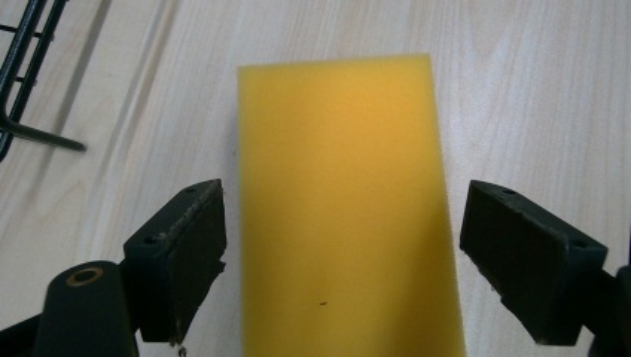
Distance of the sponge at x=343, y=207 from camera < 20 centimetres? Yes
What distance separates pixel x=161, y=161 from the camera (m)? Roughly 0.146 metres
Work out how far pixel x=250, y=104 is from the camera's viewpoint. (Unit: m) Roughly 0.113 metres
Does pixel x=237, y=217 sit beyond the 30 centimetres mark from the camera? No
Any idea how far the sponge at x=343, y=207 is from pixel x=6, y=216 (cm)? Roughly 15.3 centimetres
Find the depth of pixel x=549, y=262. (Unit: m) Roughly 0.067 metres
